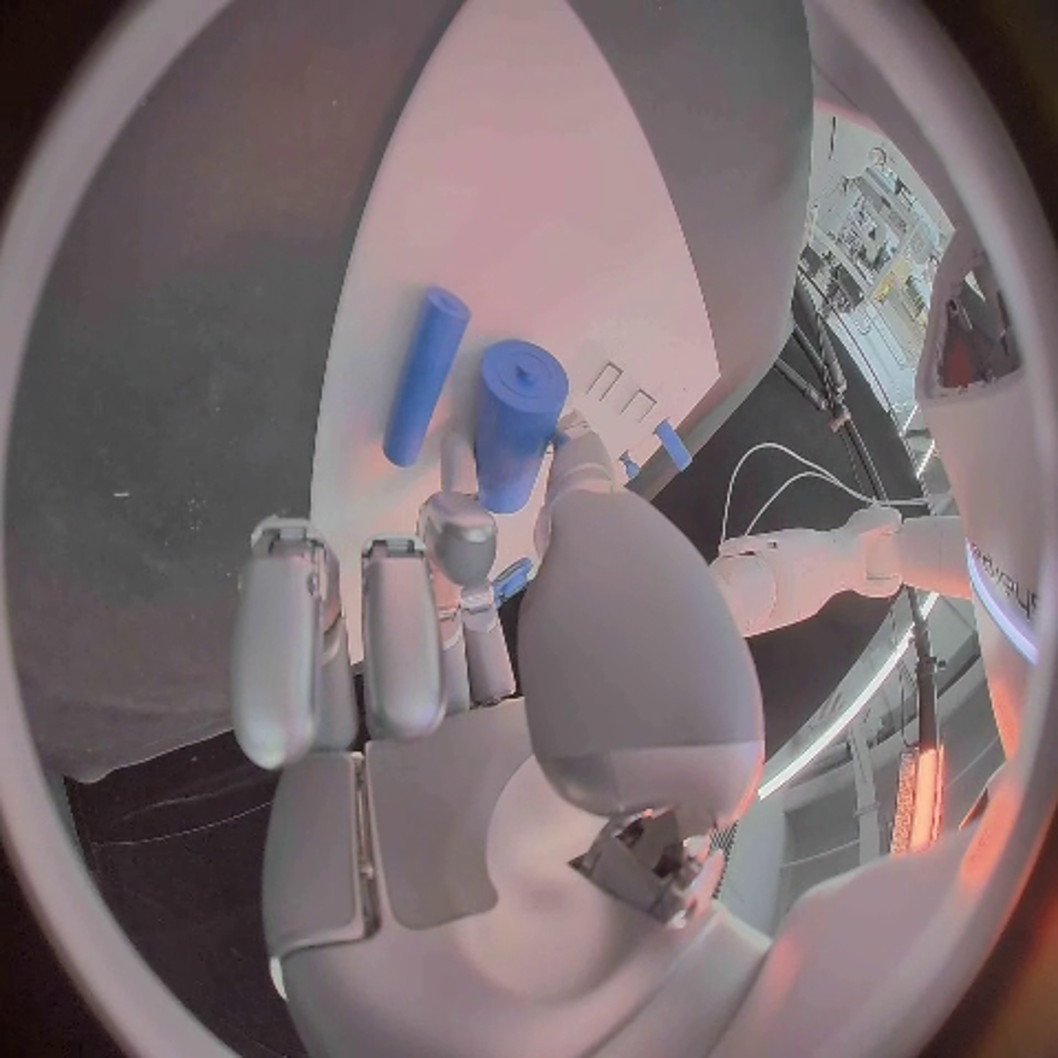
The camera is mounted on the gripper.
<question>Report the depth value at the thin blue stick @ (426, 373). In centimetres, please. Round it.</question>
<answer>8 cm</answer>
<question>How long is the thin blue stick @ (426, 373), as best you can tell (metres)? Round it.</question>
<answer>0.05 m</answer>
